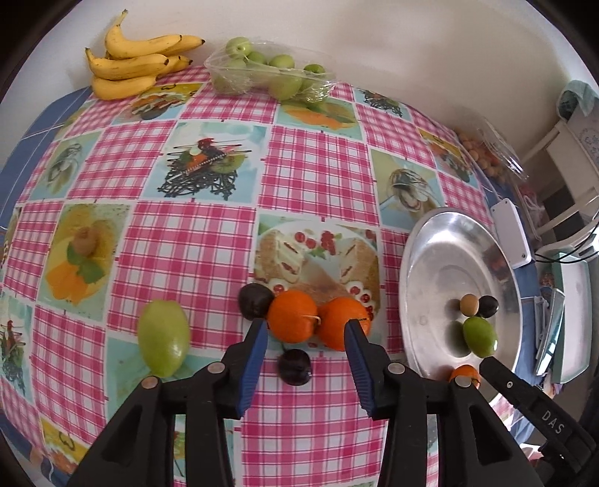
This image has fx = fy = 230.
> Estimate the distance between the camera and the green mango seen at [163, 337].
11.7 centimeters
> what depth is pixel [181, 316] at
13.2 centimeters
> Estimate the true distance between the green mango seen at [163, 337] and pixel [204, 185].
14.1 centimeters
